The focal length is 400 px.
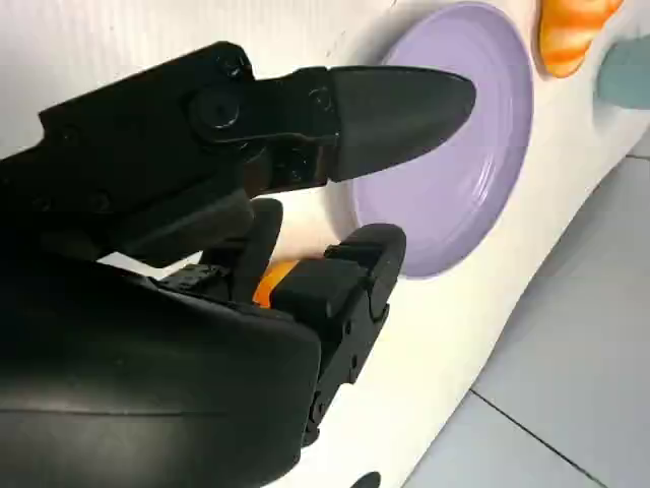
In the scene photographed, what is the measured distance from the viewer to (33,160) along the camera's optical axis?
0.066m

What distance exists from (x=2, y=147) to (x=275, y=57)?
0.457 feet

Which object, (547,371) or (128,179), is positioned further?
(547,371)

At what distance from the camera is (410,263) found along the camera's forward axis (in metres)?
0.342

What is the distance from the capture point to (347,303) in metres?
0.107

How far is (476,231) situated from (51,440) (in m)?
0.381

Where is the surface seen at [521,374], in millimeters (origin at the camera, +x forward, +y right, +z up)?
(551, 275, -186)

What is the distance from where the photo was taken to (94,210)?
0.221 feet

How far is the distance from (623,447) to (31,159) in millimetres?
606

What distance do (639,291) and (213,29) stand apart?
0.605 meters

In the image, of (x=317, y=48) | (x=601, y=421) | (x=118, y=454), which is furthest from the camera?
(x=601, y=421)

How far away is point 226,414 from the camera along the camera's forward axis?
63 mm

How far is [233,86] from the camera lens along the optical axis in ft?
0.235

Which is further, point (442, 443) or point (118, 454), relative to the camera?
point (442, 443)

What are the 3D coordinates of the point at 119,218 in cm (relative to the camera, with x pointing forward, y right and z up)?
(6.9, -3.6, 0.4)

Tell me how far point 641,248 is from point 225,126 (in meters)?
0.673

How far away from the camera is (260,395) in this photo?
68 millimetres

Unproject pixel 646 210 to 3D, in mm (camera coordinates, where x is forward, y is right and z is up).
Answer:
(579, 474, 46)

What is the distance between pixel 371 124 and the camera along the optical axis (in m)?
0.083

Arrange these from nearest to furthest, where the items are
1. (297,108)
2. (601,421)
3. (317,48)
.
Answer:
(297,108)
(317,48)
(601,421)

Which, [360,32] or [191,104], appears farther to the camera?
[360,32]

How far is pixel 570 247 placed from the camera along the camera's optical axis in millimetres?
609

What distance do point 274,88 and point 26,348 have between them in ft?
0.186
